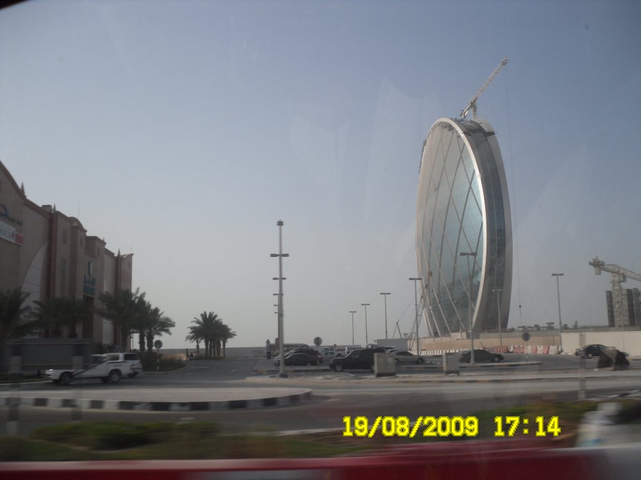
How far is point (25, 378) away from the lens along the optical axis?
16922mm

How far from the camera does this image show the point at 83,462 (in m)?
4.29

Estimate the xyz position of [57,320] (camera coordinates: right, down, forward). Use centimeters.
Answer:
(-1622, 501, 3444)

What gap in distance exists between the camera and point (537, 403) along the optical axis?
5559 millimetres

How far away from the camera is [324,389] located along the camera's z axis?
1778 cm

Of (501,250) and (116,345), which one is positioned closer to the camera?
(116,345)

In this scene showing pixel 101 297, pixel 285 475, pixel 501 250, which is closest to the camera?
pixel 285 475

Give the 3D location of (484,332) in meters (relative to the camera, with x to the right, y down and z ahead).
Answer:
(17.35, 9.75, 58.88)

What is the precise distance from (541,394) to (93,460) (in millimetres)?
4625

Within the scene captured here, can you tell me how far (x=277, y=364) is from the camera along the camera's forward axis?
120 ft

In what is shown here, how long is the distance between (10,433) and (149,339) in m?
32.2

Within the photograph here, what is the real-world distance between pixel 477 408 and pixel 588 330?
27.3 feet

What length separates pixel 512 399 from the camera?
6035 mm

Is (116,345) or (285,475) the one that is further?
(116,345)

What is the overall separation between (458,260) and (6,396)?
63.2 metres

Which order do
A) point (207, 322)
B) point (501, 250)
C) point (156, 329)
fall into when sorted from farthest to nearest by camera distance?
point (501, 250) → point (156, 329) → point (207, 322)

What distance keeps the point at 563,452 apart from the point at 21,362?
6.13 metres

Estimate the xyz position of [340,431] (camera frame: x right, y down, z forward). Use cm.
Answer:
(20, 197, 574)

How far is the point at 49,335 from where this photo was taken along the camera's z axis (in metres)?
35.7

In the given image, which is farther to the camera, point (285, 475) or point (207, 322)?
point (207, 322)

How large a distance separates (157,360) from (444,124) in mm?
52131

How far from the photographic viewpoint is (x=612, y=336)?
1160cm

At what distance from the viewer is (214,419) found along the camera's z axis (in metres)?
8.59
